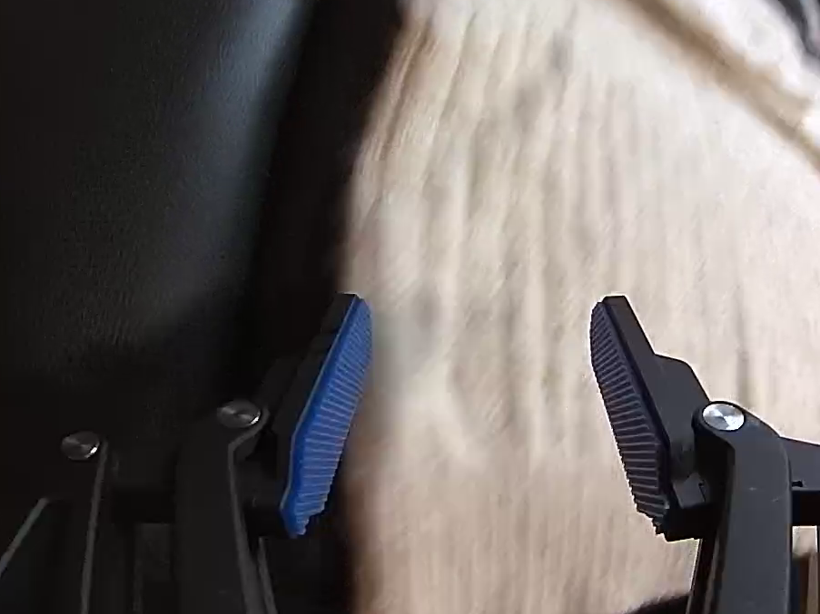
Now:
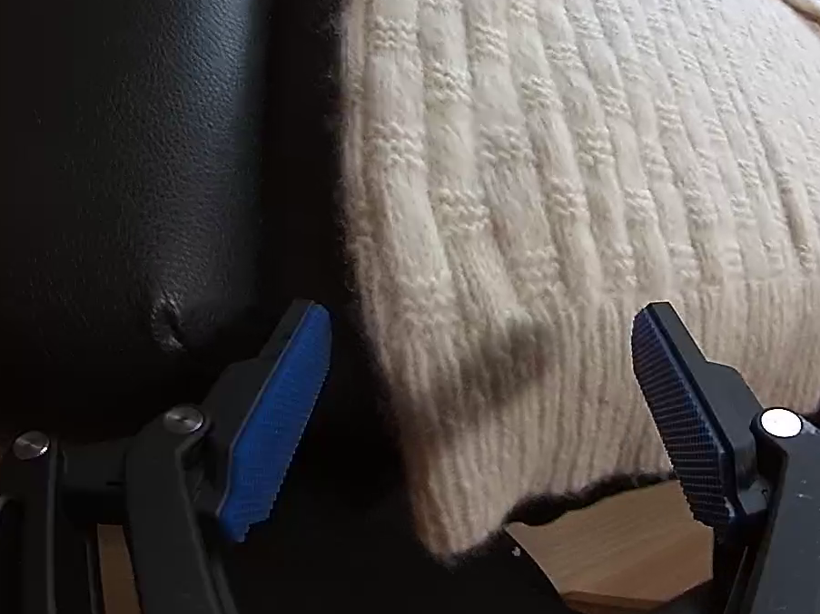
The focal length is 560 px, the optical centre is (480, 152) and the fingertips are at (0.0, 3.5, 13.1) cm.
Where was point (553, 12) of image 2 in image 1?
[561, 167]
